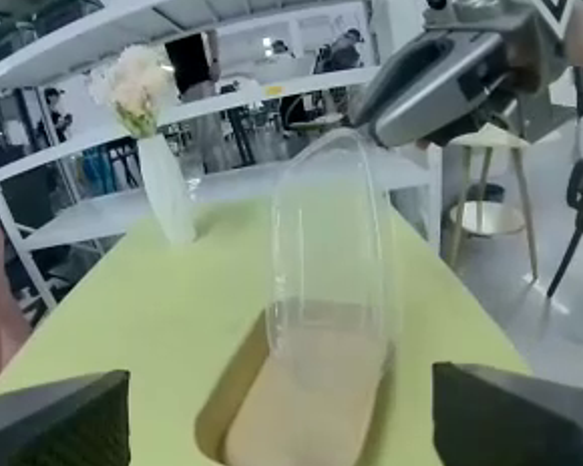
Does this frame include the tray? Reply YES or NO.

YES.

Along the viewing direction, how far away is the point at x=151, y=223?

About 71.4 cm.

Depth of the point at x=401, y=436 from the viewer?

About 19.9 cm.

